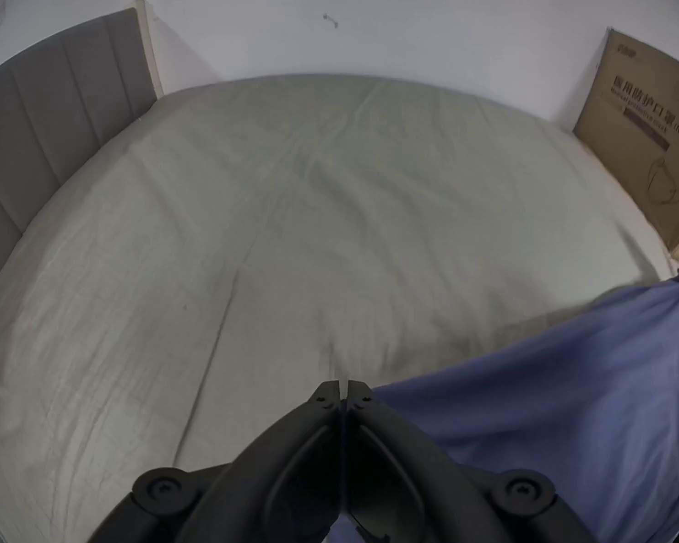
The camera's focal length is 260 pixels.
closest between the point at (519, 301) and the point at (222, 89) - The point at (519, 301)
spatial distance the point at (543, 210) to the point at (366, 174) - 25 centimetres
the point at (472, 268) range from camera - 22 centimetres
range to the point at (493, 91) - 60 centimetres
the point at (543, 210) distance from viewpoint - 28 centimetres
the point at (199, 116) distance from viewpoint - 43 centimetres
